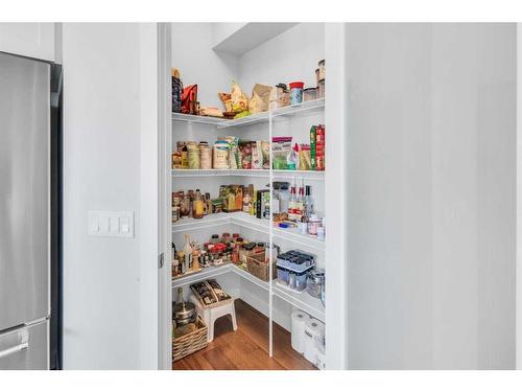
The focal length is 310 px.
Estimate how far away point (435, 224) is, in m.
0.899
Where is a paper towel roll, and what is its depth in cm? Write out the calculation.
Pixel: (311, 338)
Endpoints: (311, 362), (315, 319)
Size in pixels = sqrt((315 - 311)^2 + (362 - 319)^2) = 43 px
Real size ≈ 27.7 cm
Depth = focal length * real size / size in pixels = 310 * 27.7 / 43 = 199.7 cm
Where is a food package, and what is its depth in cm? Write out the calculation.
Pixel: (281, 152)
Endpoints: (279, 169), (283, 136)
Size in pixels = sqrt((283 - 279)^2 + (169 - 136)^2) = 33 px
Real size ≈ 23.3 cm
Depth = focal length * real size / size in pixels = 310 * 23.3 / 33 = 218.9 cm
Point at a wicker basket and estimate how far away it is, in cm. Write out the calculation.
Pixel: (190, 342)
Endpoints: (172, 358), (206, 327)
Size in pixels = sqrt((206 - 172)^2 + (358 - 327)^2) = 46 px
Real size ≈ 30.4 cm
Depth = focal length * real size / size in pixels = 310 * 30.4 / 46 = 204.9 cm
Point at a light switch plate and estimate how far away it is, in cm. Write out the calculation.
Pixel: (111, 224)
Endpoints: (88, 223), (133, 225)
Size in pixels = sqrt((133 - 88)^2 + (225 - 223)^2) = 45 px
Real size ≈ 19.3 cm
Depth = focal length * real size / size in pixels = 310 * 19.3 / 45 = 133.0 cm
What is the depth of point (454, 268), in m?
0.869
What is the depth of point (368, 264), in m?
1.071
